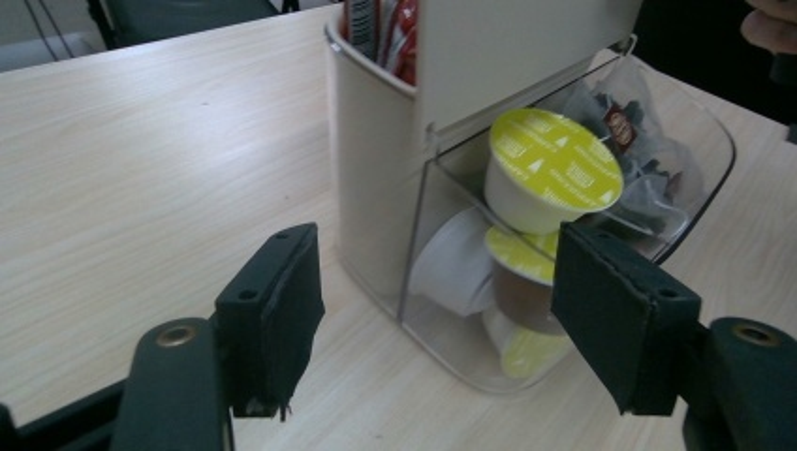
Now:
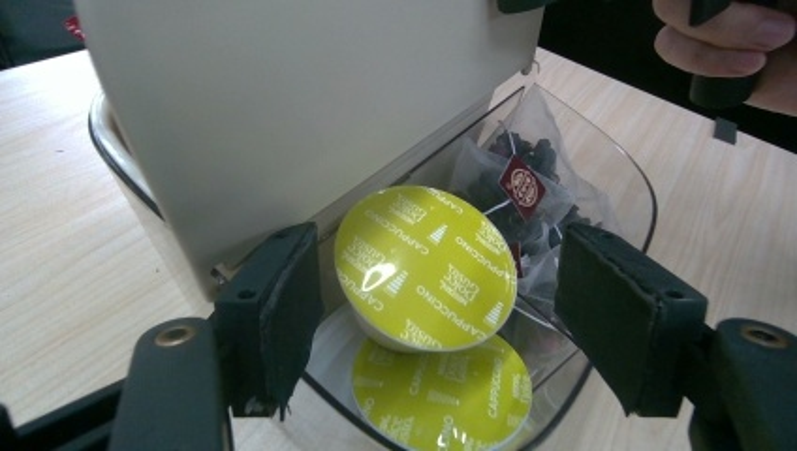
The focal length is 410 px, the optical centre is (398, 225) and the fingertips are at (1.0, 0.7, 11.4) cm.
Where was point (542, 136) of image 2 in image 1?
[632, 98]
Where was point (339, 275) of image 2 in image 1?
[495, 154]
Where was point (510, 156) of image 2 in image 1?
[607, 107]
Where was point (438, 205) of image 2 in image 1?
[560, 125]
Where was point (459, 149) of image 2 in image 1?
[566, 97]
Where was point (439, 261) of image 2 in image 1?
[565, 157]
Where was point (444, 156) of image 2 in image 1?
[555, 99]
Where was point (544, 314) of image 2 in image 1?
[638, 223]
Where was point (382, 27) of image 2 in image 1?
out of view
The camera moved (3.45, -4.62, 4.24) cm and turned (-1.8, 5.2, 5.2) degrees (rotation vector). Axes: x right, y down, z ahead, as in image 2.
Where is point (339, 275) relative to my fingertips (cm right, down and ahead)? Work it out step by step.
In image 1: (495, 154)
Lens distortion: small
Without the rotation = (495, 154) rotated by (1.8, -5.2, -5.2) degrees = (450, 135)
Shift in y = 135 - 275 = -140 px
Pixels from centre = 135 - 225 = -90 px
Depth = (focal length * move down - pixels from centre * move ahead) / shift = (410 * (-4.62) - (-90) * 4.24) / (-140) = (-1894.2 - (-381.6)) / (-140) = -1512.6 / (-140) = 10.8 cm
Right of the camera = (x - centre x) * depth / focal length = (339 - 398) * 10.8 / 410 = -1.6 cm
Down from the camera = (y - centre y) * depth / focal length = (275 - 225) * 10.8 / 410 = 1.3 cm
Offset = (right, down, depth) - fingertips = (-1.6, 1.3, 10.8) - (1.0, 0.7, 11.4) = (-2.6, 0.6, -0.6) cm
Between the fingers? maybe
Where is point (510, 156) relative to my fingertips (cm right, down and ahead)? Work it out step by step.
In image 1: (607, 107)
Lens distortion: small
Without the rotation = (607, 107) rotated by (1.8, -5.2, -5.2) degrees = (552, 82)
Shift in y = 82 - 156 = -74 px
Pixels from centre = 82 - 225 = -143 px
Depth = (focal length * move down - pixels from centre * move ahead) / shift = (410 * (-4.62) - (-143) * 4.24) / (-74) = (-1894.2 - (-606.32)) / (-74) = -1287.88 / (-74) = 17.4 cm
Right of the camera = (x - centre x) * depth / focal length = (510 - 398) * 17.4 / 410 = 4.8 cm
Down from the camera = (y - centre y) * depth / focal length = (156 - 225) * 17.4 / 410 = -2.9 cm
Offset = (right, down, depth) - fingertips = (4.8, -2.9, 17.4) - (1.0, 0.7, 11.4) = (3.8, -3.6, 6.0) cm
Between the fingers? no
